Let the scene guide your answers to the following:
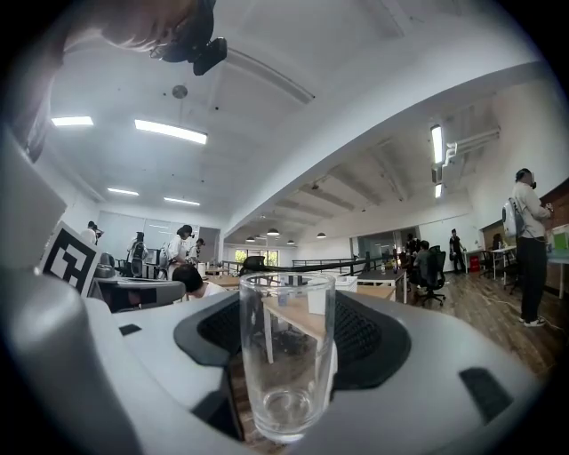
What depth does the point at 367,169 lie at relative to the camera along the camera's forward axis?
11.895ft

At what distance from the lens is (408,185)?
3917 mm

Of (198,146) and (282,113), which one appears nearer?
(282,113)

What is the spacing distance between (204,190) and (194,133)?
3811 mm

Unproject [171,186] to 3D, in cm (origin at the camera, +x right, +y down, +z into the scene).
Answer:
(-456.4, -155.7, 420.5)

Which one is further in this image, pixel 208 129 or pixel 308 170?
pixel 208 129

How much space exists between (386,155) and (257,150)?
331.3cm

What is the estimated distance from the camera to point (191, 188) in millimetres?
4558

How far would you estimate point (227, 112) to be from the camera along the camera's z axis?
1.988 metres

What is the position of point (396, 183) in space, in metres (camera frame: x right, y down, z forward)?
(3.715, -1.451, 3.773)

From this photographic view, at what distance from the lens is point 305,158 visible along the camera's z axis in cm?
163.6

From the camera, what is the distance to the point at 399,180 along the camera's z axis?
373.2cm

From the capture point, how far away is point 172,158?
289.0cm

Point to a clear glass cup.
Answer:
[287, 365]

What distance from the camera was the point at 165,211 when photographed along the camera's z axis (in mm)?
4360

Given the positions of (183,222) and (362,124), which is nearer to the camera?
(362,124)

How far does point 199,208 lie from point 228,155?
3.098m

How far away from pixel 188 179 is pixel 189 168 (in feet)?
2.296
